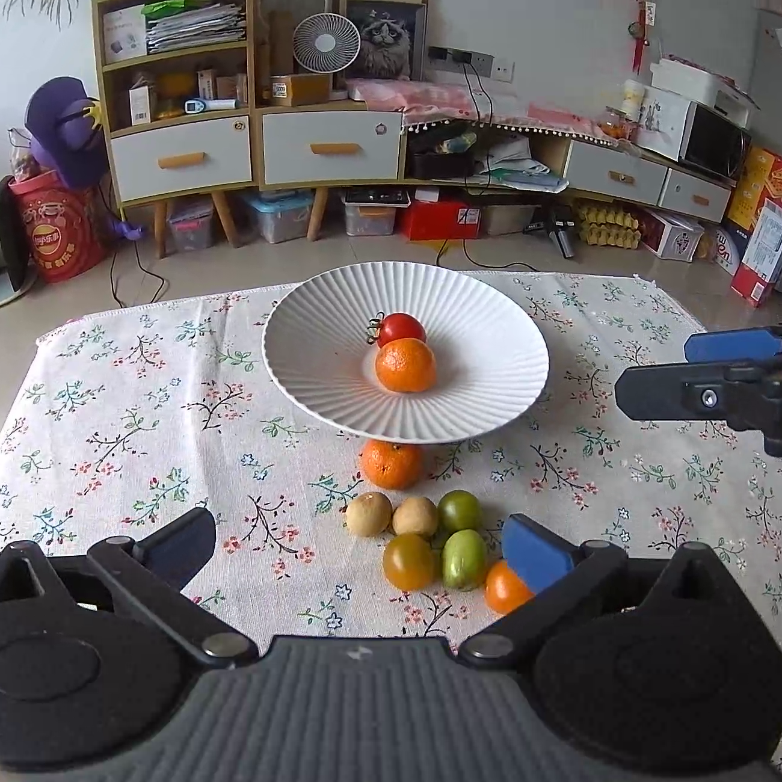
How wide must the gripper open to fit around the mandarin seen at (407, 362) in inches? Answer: 1.7 inches
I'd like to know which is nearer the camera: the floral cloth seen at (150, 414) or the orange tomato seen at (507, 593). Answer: the orange tomato
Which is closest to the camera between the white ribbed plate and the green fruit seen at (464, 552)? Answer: the green fruit
